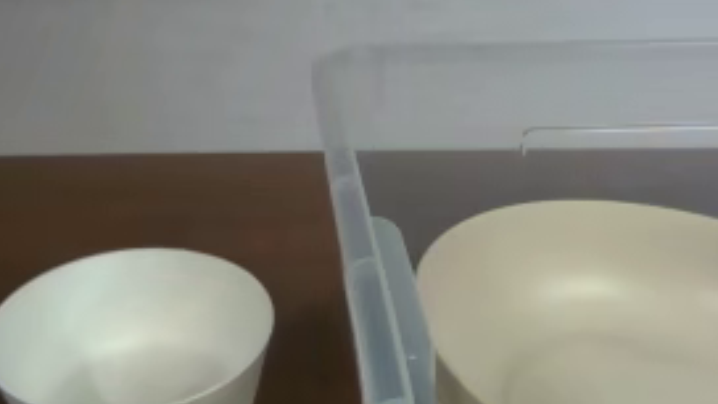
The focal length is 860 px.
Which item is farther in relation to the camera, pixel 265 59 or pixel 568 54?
pixel 265 59

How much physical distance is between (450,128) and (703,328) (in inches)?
5.70

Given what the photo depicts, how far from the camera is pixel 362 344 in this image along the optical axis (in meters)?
0.196

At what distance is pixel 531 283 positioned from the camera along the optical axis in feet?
1.253

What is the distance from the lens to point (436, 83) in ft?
1.279

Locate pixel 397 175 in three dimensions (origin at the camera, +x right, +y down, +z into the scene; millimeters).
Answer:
(17, -12, 404)

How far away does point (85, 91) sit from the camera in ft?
2.010

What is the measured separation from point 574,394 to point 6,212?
0.375 metres

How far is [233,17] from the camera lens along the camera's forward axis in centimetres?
59.4

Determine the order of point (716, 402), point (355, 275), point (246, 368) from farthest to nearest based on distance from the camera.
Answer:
1. point (716, 402)
2. point (246, 368)
3. point (355, 275)

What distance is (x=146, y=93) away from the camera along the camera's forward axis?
24.22 inches

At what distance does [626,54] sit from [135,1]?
0.341 m

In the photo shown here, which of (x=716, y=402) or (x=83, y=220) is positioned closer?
(x=716, y=402)

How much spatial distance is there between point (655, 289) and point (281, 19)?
32.1cm

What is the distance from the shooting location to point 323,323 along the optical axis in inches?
17.08

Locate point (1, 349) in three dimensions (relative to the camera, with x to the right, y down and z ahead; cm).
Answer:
(-14.6, 6.0, 33.9)

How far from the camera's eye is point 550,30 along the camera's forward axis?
1.990ft

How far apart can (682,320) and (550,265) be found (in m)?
0.065

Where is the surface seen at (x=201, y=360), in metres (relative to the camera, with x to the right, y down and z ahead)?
(-0.073, 0.073, 0.389)

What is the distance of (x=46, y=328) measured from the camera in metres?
0.367

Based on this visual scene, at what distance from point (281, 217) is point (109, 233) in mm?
106

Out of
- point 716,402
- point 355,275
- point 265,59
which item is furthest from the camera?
point 265,59
